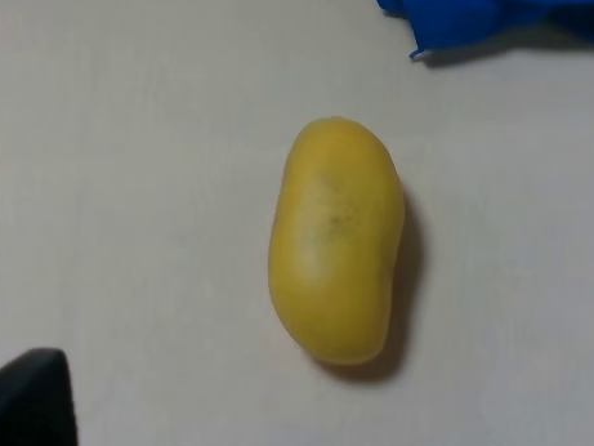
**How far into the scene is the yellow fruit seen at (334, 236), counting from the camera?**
approx. 13.6 inches

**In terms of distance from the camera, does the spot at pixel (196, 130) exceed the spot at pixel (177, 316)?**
yes

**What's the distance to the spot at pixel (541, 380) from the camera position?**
approx. 14.2 inches

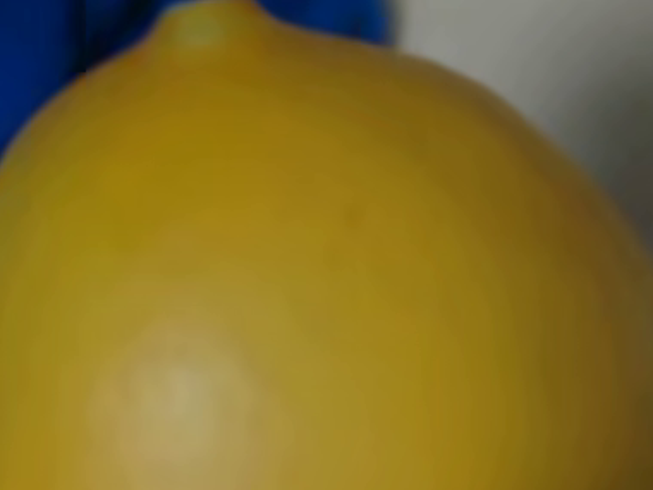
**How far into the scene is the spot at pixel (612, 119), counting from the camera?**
approx. 10.4 inches

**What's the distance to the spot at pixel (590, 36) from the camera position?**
approx. 10.4 inches

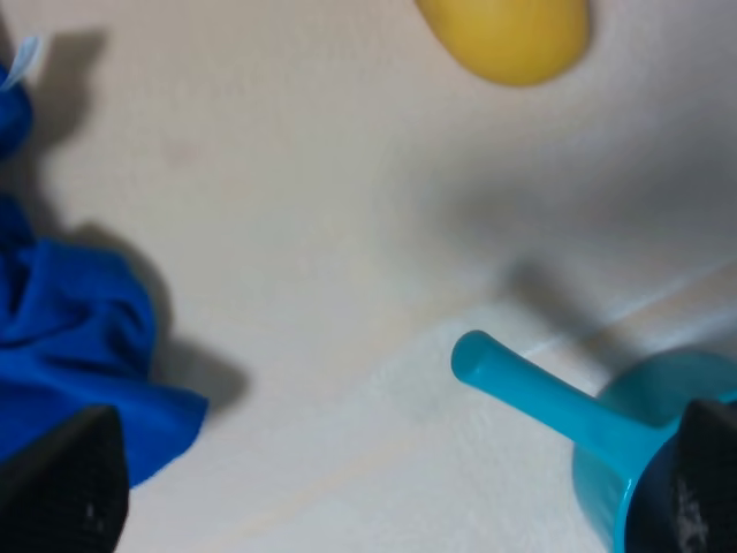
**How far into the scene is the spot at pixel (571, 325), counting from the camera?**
approx. 11.3 inches

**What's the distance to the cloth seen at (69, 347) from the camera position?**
approx. 10.0 inches

